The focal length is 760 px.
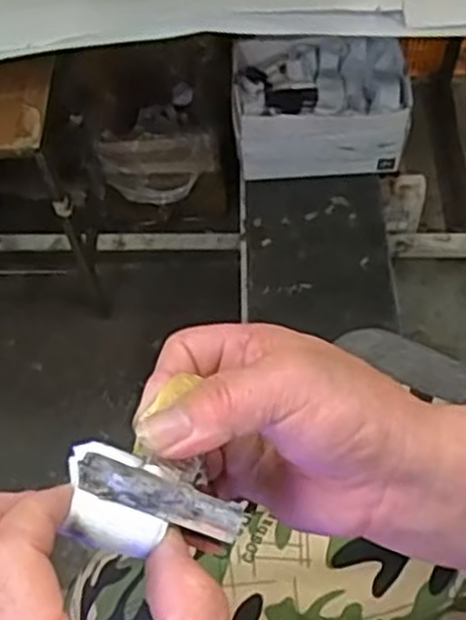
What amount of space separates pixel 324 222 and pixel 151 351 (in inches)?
19.16

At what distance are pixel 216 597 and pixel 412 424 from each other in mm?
103

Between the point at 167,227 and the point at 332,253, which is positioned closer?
the point at 332,253

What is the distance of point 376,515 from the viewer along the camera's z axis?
1.023 ft

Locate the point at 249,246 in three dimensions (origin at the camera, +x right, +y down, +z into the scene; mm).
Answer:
(30, -115, 1370)

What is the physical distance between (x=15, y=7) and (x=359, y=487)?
3.508ft

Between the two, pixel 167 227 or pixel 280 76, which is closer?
pixel 280 76

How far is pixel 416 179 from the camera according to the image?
1.556 meters

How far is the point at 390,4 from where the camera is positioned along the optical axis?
1.059 meters

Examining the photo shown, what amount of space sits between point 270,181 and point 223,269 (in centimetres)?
33.2

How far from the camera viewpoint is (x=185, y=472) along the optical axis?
297 mm

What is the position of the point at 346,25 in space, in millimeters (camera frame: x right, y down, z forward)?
(160, -402, 1076)

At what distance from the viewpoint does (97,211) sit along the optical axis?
163.3 cm

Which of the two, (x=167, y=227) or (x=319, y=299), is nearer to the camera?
(x=319, y=299)

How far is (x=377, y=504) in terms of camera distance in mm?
310

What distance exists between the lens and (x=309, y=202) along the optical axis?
4.515 feet

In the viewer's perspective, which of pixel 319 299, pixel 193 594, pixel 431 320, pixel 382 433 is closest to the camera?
pixel 193 594

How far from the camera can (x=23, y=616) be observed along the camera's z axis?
8.96 inches

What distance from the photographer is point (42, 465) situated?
150.2cm

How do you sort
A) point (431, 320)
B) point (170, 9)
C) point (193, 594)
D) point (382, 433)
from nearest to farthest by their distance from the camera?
point (193, 594)
point (382, 433)
point (170, 9)
point (431, 320)

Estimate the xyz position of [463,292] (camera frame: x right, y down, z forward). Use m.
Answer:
(0.484, -0.037, 1.621)

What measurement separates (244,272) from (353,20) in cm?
47.3

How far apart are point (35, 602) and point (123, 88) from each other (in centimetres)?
161.3
